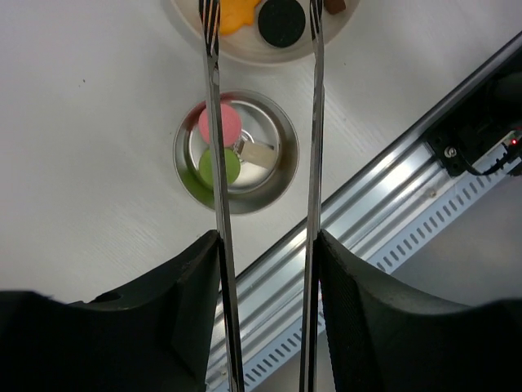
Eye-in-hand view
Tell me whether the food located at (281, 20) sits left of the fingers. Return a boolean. false
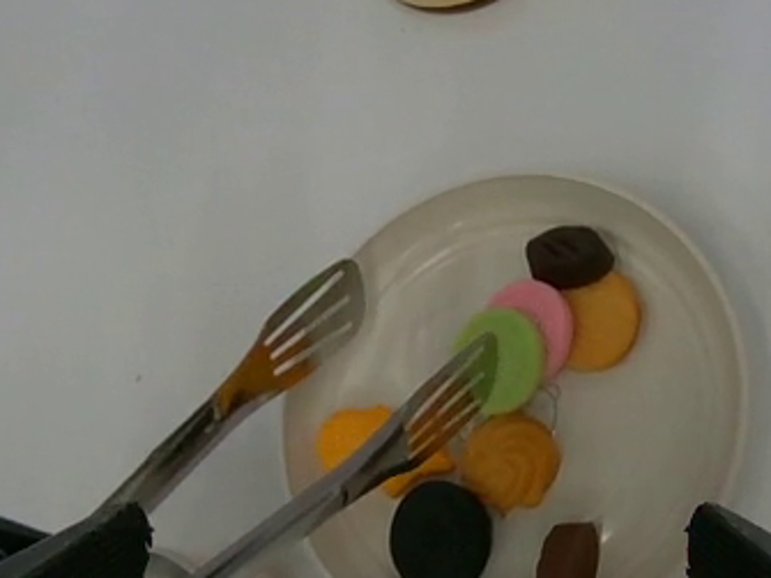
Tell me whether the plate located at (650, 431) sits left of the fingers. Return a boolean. false
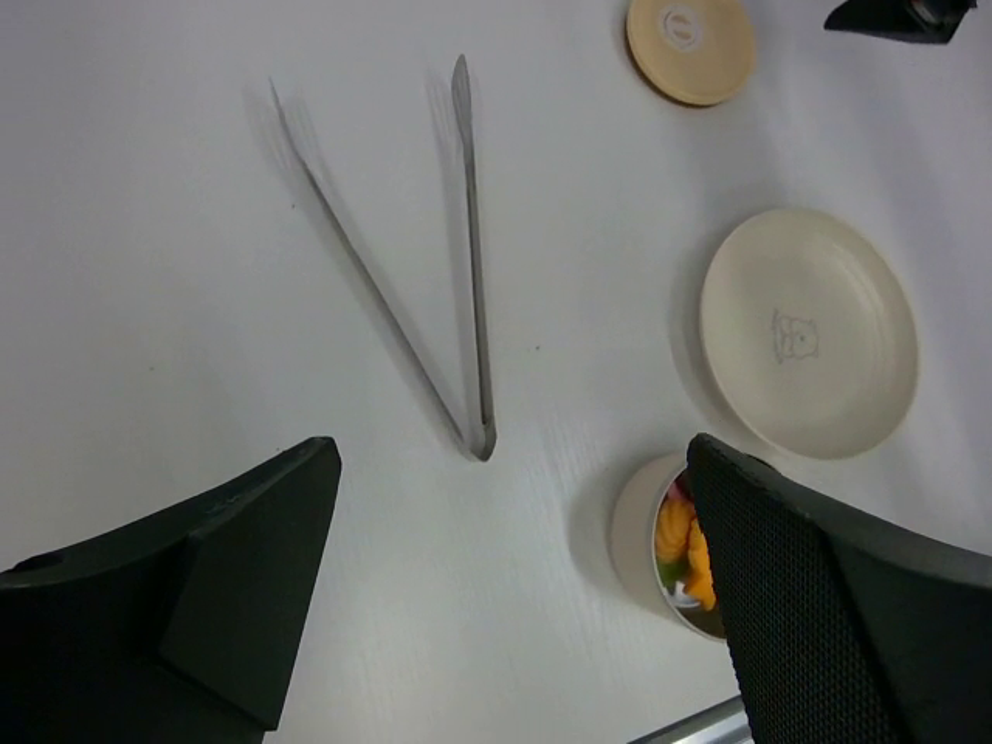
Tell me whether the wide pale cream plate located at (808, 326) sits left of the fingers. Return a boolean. false
